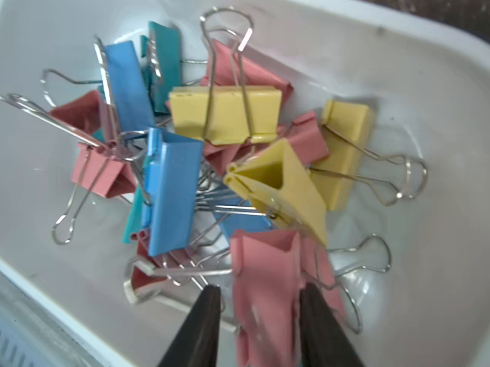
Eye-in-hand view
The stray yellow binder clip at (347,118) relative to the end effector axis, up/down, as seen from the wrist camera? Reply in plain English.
4.4 cm up in the tool frame.
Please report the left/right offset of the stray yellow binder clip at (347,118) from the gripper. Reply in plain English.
4.5 cm right, approximately.
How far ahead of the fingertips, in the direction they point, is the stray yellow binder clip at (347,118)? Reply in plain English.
Approx. 6.1 cm.
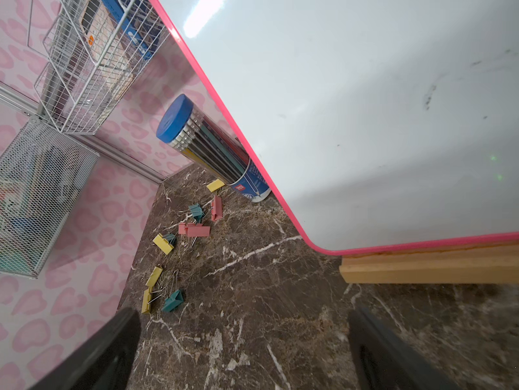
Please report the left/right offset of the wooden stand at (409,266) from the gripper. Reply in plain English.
13.1 cm right, approximately.
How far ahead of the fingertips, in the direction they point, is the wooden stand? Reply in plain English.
Approx. 6.8 cm.
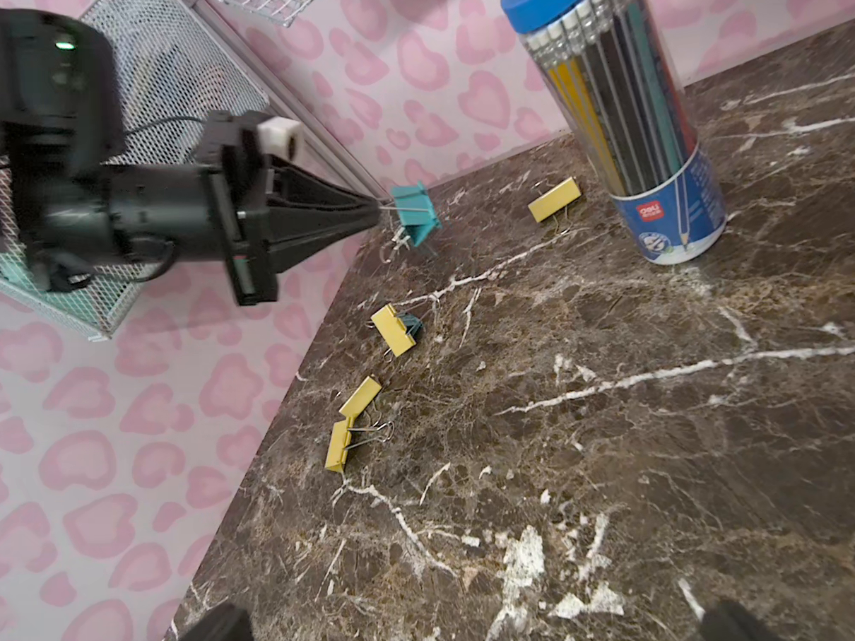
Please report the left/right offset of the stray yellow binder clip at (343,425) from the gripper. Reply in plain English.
13.9 cm left, approximately.
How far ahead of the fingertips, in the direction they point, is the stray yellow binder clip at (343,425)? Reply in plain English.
Approx. 36.8 cm.
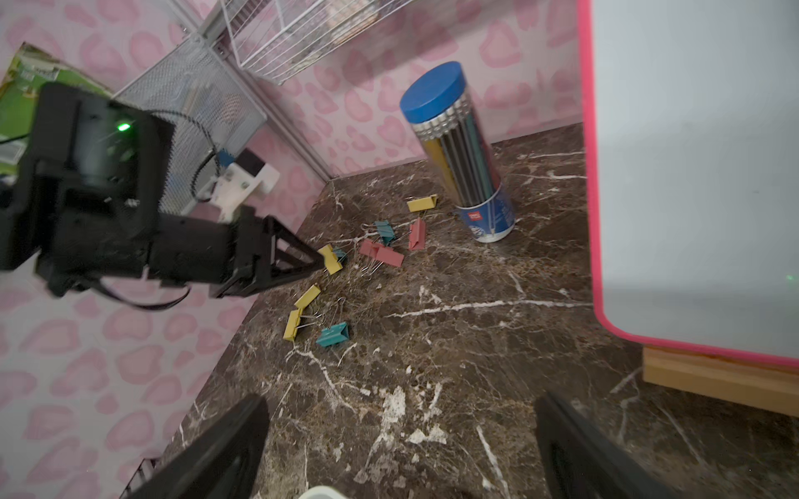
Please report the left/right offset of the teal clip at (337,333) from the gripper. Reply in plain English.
9.4 cm left, approximately.
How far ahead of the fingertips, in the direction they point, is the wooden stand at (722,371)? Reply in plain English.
Approx. 6.0 cm.
